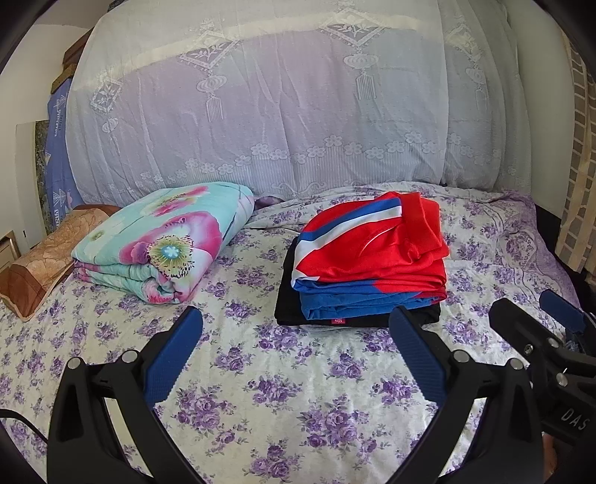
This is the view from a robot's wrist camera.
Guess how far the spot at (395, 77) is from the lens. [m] 0.461 m.
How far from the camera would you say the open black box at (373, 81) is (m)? I don't see the open black box anywhere in the frame.
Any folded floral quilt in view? yes
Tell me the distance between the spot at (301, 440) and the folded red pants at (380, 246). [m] I'd say 0.268 m.
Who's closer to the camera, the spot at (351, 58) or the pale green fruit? I don't see a pale green fruit.
